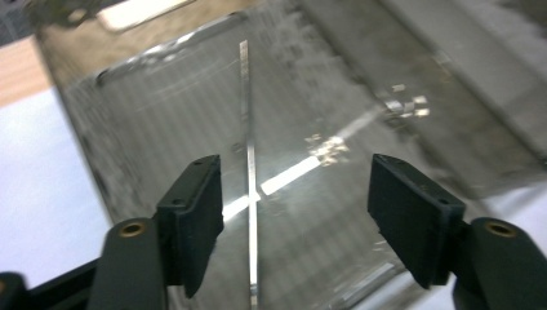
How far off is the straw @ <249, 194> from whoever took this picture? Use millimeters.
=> The straw @ <249, 194> sits about 208 mm away.
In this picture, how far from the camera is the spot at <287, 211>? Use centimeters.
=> Its depth is about 20.4 cm.
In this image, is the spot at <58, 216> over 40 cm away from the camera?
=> No.
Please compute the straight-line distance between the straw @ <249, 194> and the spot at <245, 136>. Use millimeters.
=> approx 48 mm
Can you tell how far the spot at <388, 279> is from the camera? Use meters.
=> Depth: 0.189 m.
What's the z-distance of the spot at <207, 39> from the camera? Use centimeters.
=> Roughly 26.2 cm.
